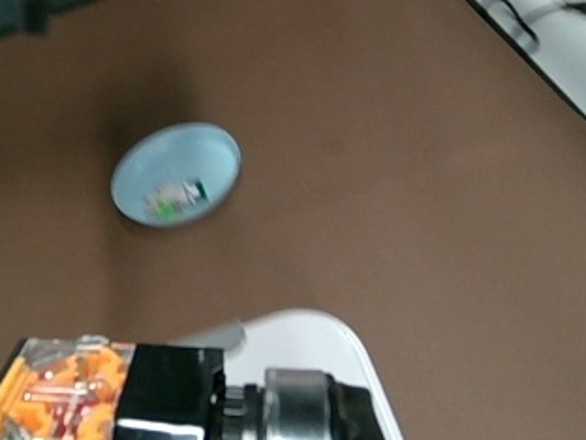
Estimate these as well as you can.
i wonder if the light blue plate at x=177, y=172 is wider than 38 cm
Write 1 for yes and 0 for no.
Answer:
0
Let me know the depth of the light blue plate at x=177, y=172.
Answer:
Its depth is about 1.01 m.
